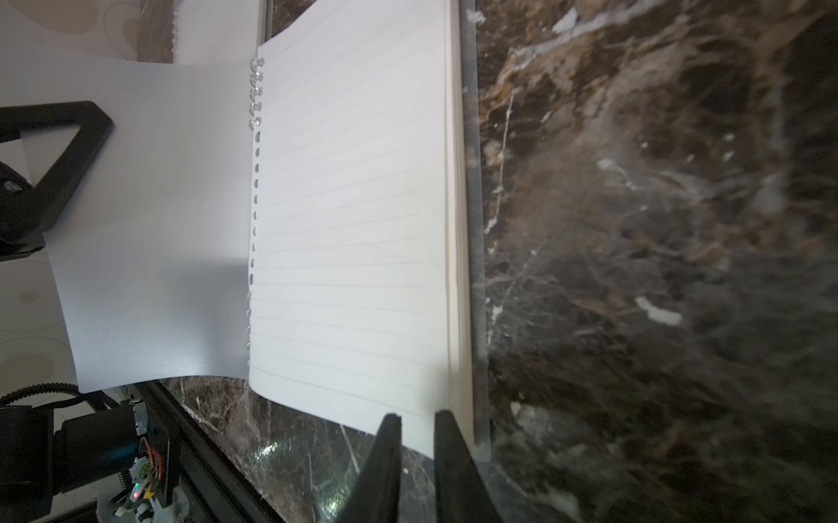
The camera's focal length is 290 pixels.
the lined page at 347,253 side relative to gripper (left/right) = left
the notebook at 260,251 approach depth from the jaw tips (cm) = 11.3
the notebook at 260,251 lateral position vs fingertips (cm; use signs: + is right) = -10.6
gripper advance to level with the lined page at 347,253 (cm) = 6.5
